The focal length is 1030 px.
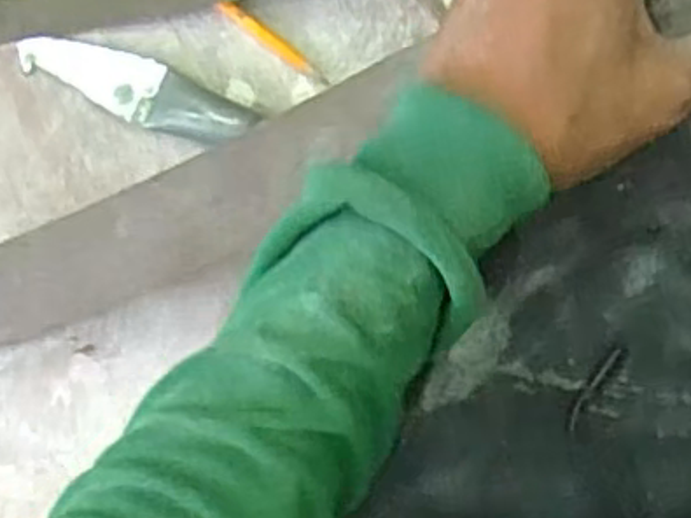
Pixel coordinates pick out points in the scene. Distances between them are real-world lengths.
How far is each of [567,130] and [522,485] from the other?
143 millimetres

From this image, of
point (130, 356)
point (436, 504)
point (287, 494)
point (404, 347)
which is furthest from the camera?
point (130, 356)

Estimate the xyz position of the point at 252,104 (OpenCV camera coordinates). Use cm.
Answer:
(-5.1, -8.6, 57.3)

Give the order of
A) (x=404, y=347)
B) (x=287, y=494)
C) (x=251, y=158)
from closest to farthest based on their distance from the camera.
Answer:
(x=287, y=494) → (x=404, y=347) → (x=251, y=158)

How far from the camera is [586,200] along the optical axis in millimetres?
414

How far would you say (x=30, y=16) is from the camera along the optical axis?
22.85 inches

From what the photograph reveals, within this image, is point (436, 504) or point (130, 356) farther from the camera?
point (130, 356)

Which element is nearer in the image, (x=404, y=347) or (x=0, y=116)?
(x=404, y=347)

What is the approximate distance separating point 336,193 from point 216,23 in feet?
0.858

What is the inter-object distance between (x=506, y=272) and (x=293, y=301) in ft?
0.342

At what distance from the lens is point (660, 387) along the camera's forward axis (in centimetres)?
41.5

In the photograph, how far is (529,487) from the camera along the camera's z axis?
410mm

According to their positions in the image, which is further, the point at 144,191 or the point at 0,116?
the point at 0,116

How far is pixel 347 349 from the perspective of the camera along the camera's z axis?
0.337m

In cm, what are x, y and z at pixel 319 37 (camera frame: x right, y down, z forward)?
(-1.5, -12.4, 57.8)

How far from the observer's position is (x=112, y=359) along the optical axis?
563mm

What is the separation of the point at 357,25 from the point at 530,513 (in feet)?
0.969

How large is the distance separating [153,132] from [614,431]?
0.980 ft

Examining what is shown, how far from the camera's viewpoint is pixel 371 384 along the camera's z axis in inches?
13.68

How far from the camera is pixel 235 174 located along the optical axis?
0.501 m

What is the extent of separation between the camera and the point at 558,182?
373 mm

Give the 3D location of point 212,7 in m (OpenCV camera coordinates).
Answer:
(-0.074, -0.141, 0.579)

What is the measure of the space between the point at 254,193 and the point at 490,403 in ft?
0.513
